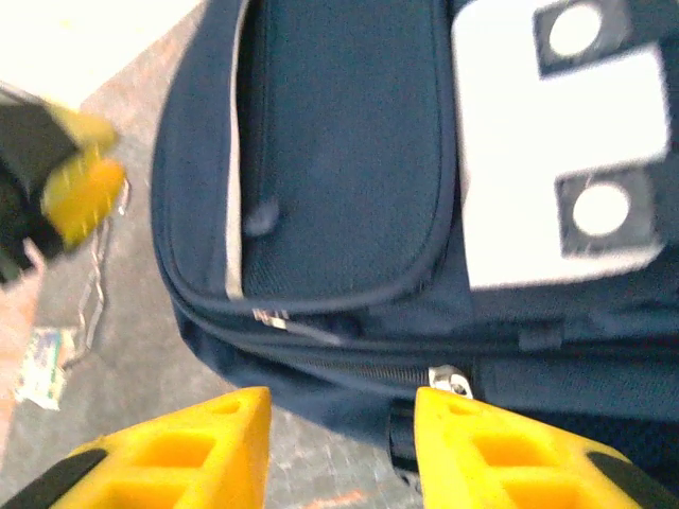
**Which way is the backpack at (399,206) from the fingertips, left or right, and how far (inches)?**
right by 0.8 in

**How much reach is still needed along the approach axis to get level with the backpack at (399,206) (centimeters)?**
~8.4 cm

